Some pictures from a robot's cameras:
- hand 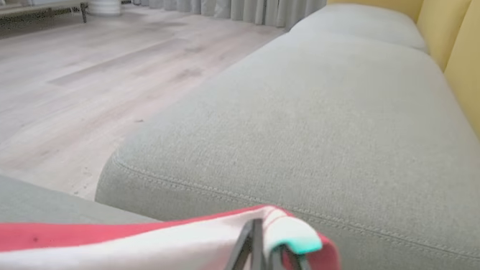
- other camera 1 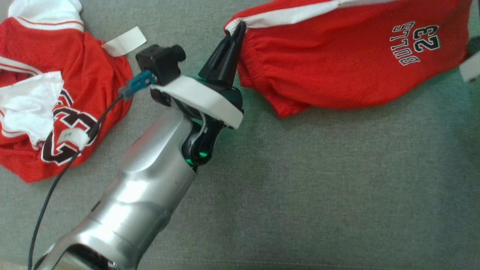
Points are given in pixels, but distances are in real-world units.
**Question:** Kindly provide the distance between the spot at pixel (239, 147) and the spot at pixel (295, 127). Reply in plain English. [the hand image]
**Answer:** Roughly 3.9 inches.

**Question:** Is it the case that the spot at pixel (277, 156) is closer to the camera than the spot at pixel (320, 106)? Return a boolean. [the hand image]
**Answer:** true

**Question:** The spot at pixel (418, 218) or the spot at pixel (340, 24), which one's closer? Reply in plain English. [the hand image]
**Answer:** Going with the spot at pixel (418, 218).

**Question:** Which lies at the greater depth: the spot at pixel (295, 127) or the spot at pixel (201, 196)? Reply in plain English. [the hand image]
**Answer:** It would be the spot at pixel (295, 127).

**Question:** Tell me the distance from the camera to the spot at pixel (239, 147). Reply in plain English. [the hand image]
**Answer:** I'd say 19.1 inches.

